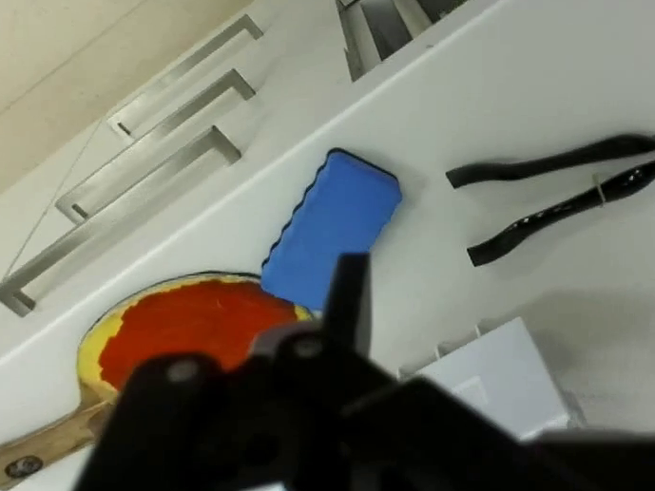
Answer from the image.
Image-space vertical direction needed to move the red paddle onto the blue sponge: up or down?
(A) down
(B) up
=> (B) up
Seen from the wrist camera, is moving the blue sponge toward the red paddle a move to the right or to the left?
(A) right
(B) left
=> (B) left
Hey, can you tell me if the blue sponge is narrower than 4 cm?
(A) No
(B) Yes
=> (A) No
